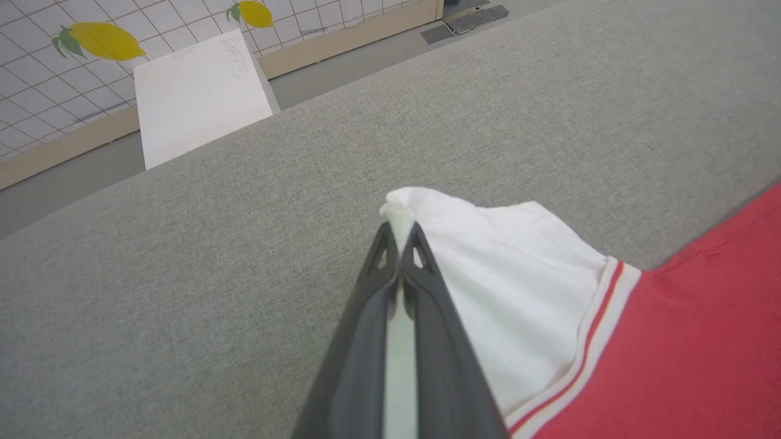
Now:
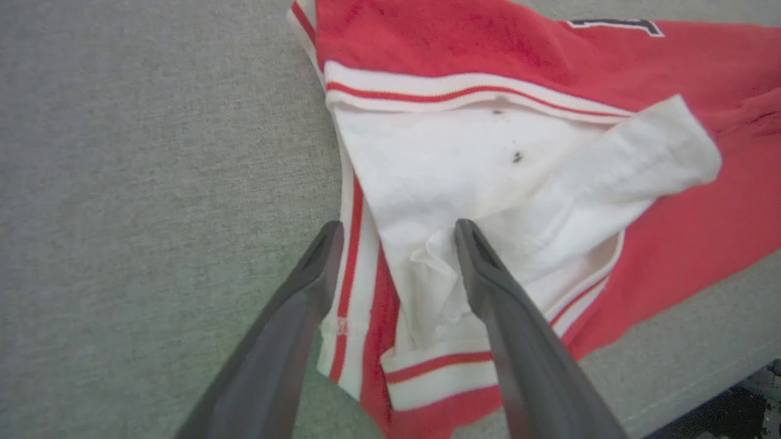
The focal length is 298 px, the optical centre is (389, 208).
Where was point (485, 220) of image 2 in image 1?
out of view
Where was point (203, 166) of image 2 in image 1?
out of view
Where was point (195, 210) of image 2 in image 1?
out of view
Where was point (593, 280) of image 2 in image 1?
out of view
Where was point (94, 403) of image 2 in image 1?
out of view
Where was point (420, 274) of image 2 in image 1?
moved
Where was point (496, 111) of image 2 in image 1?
out of view
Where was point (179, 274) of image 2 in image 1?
out of view
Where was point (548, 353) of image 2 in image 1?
on the gripper
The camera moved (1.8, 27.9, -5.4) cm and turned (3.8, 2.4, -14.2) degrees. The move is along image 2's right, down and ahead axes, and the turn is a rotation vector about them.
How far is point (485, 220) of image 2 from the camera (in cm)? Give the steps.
In image 1: out of view, so can't triangulate
Depth by eye ≈ 10.6 cm
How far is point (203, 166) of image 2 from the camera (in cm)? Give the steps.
In image 1: out of view, so can't triangulate
Depth by eye ≈ 11.6 cm
